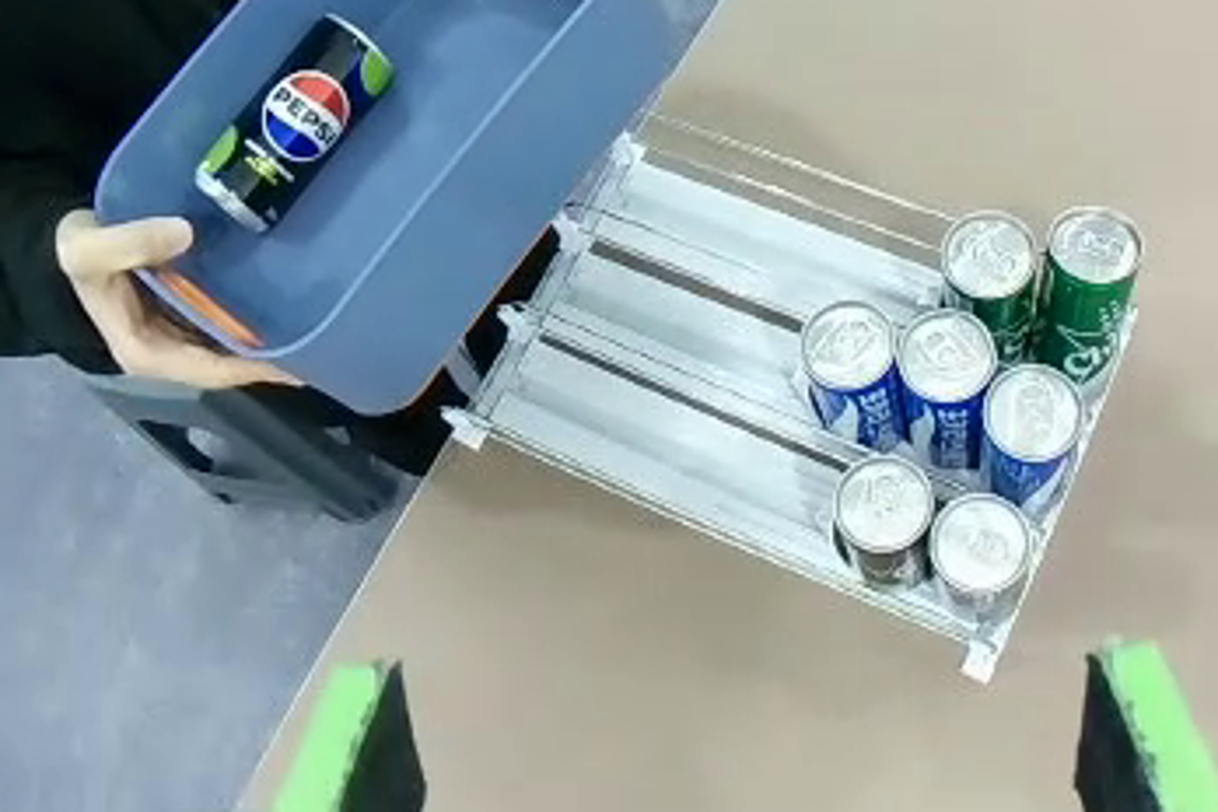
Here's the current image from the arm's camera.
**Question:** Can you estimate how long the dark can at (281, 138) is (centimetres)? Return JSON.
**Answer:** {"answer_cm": 11.9}

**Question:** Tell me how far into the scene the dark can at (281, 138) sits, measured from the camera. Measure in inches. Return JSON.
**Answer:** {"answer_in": 24.7}

